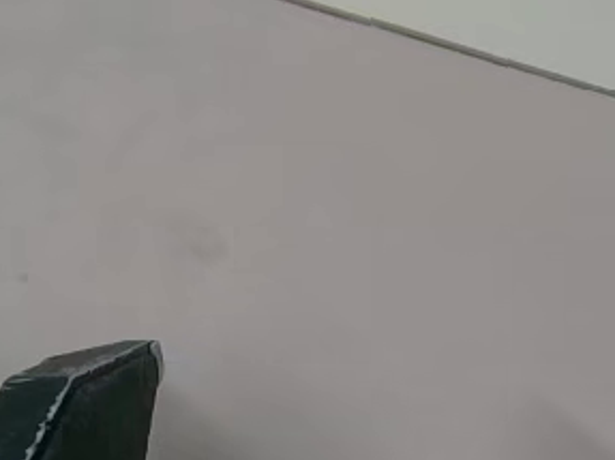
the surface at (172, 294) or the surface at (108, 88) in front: the surface at (172, 294)
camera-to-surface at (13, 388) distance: 7.3 cm
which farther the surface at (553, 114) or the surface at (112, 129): the surface at (553, 114)
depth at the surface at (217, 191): 14.6 cm
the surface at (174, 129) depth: 15.4 cm
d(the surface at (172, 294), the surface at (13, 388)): 5.6 cm
